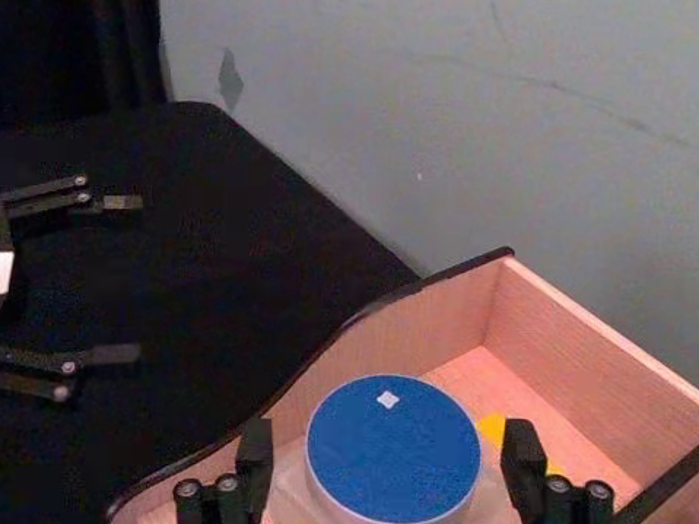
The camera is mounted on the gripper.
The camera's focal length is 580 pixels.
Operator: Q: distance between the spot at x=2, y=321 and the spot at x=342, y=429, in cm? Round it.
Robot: 15
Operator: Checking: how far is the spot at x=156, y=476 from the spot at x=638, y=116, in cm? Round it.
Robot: 27
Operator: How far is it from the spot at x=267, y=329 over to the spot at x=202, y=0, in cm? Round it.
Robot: 45
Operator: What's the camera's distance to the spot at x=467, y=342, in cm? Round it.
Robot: 28
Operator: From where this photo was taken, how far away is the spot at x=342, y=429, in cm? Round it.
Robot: 18
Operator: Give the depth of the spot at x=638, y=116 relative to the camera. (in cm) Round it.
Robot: 28
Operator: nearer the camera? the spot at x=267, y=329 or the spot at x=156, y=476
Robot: spot at x=156, y=476
